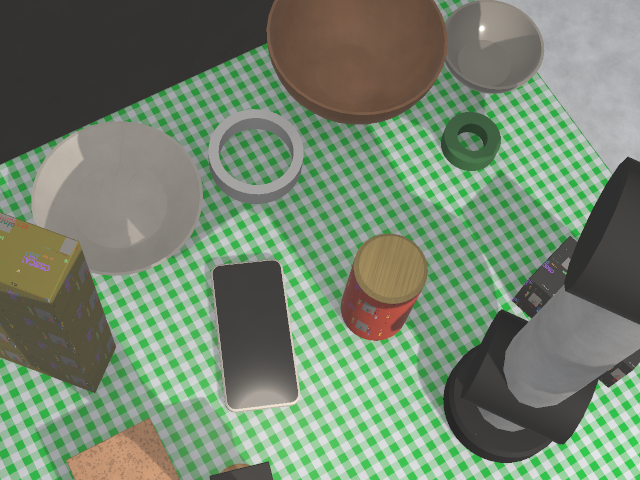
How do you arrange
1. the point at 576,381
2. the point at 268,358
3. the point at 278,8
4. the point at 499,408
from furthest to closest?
the point at 278,8 → the point at 268,358 → the point at 499,408 → the point at 576,381

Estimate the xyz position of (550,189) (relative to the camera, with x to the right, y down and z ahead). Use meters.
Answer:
(0.242, -0.053, 1.093)

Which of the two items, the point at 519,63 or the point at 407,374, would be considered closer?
the point at 407,374

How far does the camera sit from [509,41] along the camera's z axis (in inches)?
45.10

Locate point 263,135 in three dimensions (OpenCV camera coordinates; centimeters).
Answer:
(-5.9, -10.9, 108.9)

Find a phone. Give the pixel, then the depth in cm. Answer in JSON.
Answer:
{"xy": [254, 336], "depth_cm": 99.8}

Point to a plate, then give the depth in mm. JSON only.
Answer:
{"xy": [119, 195], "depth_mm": 1046}

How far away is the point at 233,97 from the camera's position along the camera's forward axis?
1.10 metres

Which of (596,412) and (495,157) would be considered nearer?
(596,412)

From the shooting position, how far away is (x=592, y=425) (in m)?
1.00

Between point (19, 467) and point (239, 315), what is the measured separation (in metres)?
0.24

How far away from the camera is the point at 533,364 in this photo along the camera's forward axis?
2.580 ft

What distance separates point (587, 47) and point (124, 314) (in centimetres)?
146.3

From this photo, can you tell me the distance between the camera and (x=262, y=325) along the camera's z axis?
3.290 feet

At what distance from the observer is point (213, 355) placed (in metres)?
1.00

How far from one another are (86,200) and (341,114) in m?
0.27

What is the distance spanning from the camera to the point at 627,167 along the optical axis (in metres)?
0.59

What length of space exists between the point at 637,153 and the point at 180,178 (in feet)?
4.26

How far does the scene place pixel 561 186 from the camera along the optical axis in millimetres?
1096
